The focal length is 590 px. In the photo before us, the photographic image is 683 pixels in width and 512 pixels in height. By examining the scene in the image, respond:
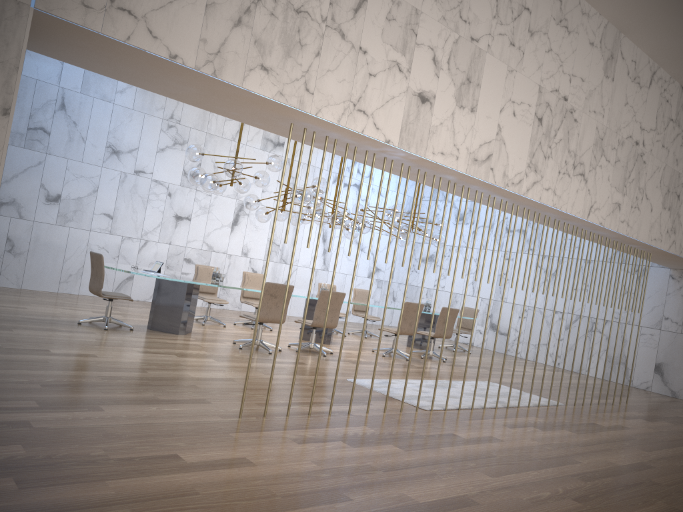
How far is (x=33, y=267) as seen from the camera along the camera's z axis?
10796mm

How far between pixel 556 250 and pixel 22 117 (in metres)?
11.4

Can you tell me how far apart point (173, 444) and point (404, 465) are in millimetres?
1652

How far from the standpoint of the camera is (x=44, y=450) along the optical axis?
3436mm

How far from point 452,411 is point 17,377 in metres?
4.32

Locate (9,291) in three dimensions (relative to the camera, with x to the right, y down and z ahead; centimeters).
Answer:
(-571, 60, 1015)

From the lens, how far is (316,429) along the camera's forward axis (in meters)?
4.86

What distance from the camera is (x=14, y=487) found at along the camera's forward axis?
291 cm

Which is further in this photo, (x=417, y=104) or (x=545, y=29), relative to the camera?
(x=545, y=29)

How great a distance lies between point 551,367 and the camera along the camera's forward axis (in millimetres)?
13153

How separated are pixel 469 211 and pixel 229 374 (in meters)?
10.8

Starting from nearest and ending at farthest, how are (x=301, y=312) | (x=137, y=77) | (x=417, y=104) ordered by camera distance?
1. (x=137, y=77)
2. (x=417, y=104)
3. (x=301, y=312)

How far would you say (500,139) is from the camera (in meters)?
6.25

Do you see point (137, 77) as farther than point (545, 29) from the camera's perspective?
No

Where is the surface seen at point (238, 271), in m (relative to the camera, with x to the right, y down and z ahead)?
(-2.36, 0.36, 13.54)

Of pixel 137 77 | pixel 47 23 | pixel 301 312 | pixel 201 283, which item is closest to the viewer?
pixel 47 23

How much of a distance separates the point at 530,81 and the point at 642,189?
3.16m

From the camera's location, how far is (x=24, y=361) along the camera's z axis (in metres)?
5.46

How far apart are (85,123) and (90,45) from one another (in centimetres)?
799

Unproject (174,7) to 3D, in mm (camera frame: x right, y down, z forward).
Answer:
(-1095, -1628, 3876)

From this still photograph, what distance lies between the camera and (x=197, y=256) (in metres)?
12.9

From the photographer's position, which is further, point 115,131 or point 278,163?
point 115,131

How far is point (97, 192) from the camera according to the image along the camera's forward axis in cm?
1139
